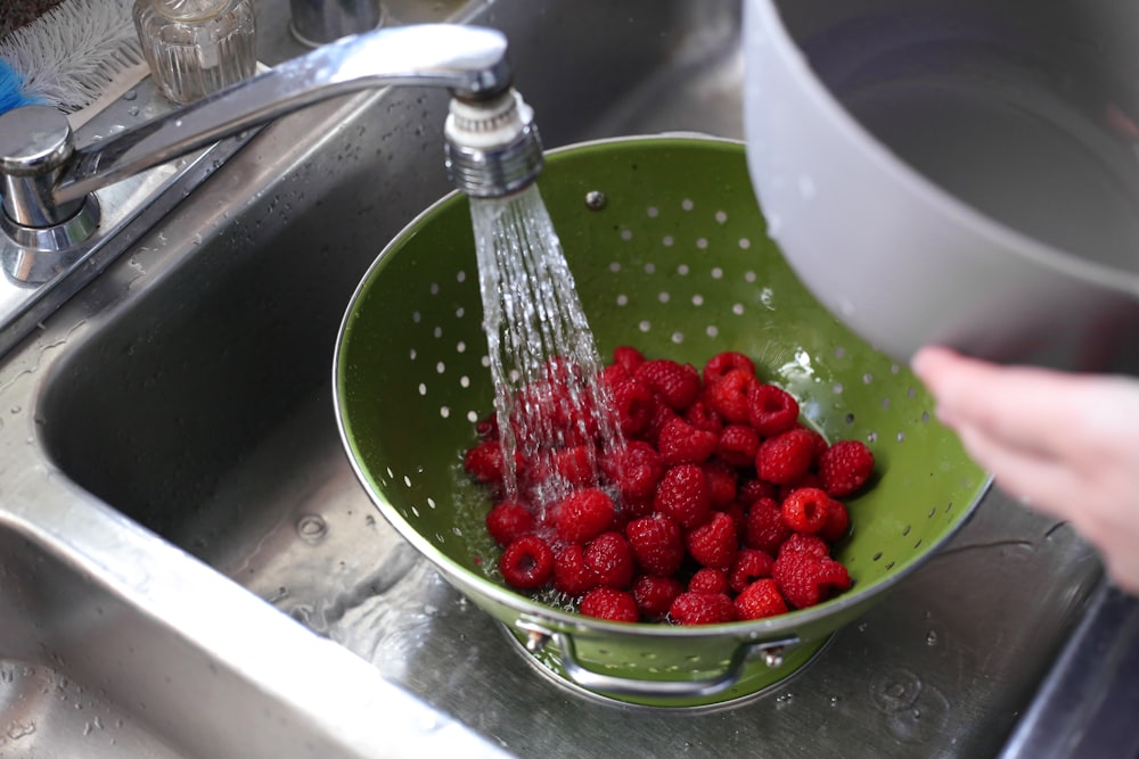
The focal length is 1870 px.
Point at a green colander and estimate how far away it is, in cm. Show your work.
Position in the image: (663, 305)
Endpoints: (362, 282), (945, 537)
Apparent size = √((945 - 362)² + (537 - 282)²) = 636 px
Physical size ≈ 24.6 cm
Depth = focal length · physical size / apparent size = 1870 · 24.6 / 636 = 72.3 cm
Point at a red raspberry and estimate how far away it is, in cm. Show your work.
Position in the image: (808, 577)
Endpoints: (771, 574), (850, 583)
Apparent size = √((850 - 771)² + (583 - 574)²) = 80 px
Physical size ≈ 2.8 cm
Depth = focal length · physical size / apparent size = 1870 · 2.8 / 80 = 65.5 cm
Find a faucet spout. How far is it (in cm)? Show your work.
Position in the image: (301, 89)
Endpoints: (58, 181), (499, 34)
Apparent size = √((499 - 58)² + (181 - 34)²) = 465 px
Physical size ≈ 13.9 cm
Depth = focal length · physical size / apparent size = 1870 · 13.9 / 465 = 55.9 cm
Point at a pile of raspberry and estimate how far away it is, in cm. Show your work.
Position in the image: (682, 500)
Endpoints: (488, 520), (870, 476)
Apparent size = √((870 - 488)² + (520 - 476)²) = 385 px
Physical size ≈ 14.6 cm
Depth = focal length · physical size / apparent size = 1870 · 14.6 / 385 = 70.9 cm
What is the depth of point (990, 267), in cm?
45.0
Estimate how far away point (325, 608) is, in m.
0.724
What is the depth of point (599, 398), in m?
0.722
